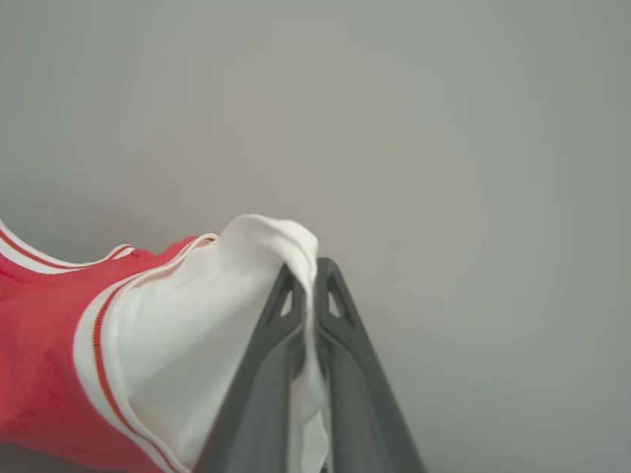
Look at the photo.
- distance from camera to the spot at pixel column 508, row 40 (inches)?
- It's 10.6 in away.
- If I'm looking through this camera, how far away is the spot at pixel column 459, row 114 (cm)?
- Its depth is about 30.3 cm.
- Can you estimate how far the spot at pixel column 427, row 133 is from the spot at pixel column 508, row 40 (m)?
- Around 0.085 m, point to point.
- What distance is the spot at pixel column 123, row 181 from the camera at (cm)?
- About 39.7 cm.
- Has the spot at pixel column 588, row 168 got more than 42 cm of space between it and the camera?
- nope
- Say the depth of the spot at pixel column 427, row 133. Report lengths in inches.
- Maybe 12.4 in.
